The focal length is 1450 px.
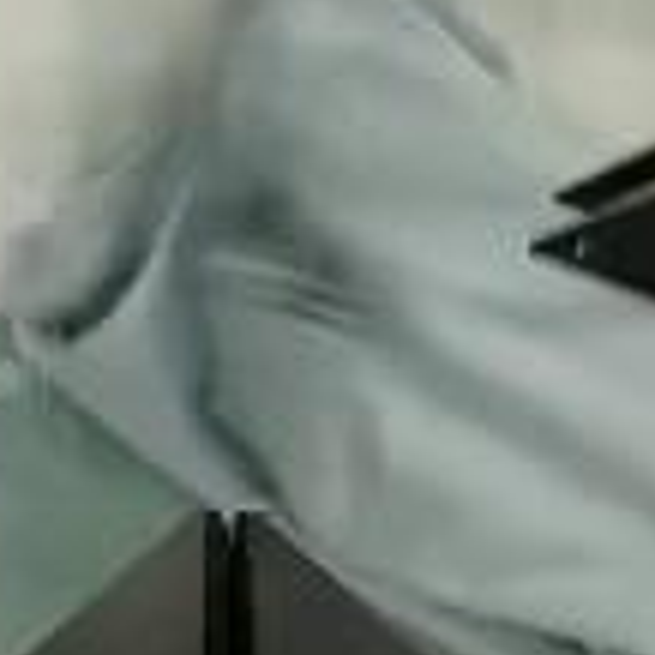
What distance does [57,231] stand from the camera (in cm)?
40.3

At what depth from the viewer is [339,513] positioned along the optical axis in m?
0.450

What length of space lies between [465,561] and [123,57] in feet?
0.643

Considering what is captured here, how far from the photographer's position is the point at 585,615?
502 millimetres

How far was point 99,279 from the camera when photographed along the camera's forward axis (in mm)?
410

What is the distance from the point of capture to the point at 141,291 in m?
0.418

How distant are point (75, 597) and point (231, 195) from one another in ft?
0.424

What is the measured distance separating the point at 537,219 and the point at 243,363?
0.428ft

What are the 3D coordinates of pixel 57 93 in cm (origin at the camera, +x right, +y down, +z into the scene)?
(-7.6, -6.6, 40.6)

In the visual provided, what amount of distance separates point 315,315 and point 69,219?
8.8 centimetres

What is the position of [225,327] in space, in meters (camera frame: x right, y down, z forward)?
(-0.031, 0.000, 0.434)

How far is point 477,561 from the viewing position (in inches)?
18.84

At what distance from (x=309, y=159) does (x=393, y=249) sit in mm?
42

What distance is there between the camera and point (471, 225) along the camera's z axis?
1.615ft

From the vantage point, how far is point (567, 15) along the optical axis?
0.522 metres

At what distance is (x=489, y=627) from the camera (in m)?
0.478

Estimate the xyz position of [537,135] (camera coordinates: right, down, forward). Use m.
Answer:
(0.073, -0.067, 0.511)
